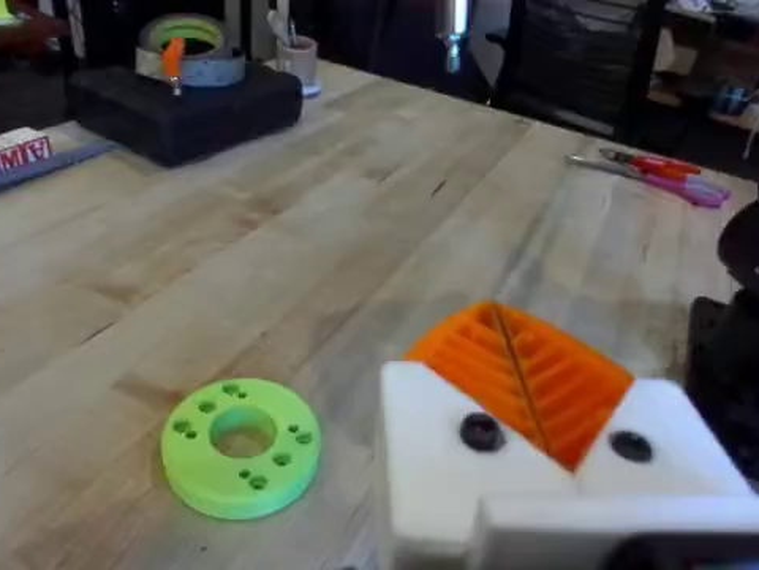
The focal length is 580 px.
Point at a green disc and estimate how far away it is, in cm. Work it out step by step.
Location: (241, 434)
Edge pixels: (162, 448), (318, 448)
Apparent size = 318 - 162 = 156 px
Physical size ≈ 8.5 cm
Distance = focal length × physical size / apparent size = 580 × 8.5 / 156 = 31.6 cm
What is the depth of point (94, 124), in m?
0.652
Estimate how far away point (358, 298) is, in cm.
47.5
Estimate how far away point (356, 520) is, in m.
0.314
